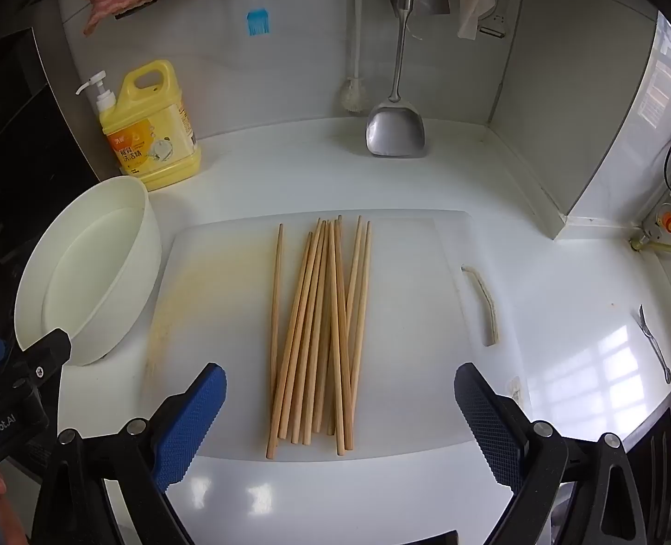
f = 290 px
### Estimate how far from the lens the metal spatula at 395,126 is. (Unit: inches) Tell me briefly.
Depth: 15.4 inches.

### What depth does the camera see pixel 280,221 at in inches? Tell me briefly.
Roughly 13.5 inches.

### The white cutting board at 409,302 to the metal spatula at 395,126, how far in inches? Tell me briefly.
Around 11.0 inches.

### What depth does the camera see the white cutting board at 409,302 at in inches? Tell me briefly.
Its depth is about 11.0 inches.

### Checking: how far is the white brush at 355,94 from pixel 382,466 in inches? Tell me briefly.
Roughly 19.7 inches.

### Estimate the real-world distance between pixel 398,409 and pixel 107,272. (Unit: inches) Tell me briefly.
~15.6 inches

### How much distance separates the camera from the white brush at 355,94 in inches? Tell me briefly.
Estimated at 15.8 inches.

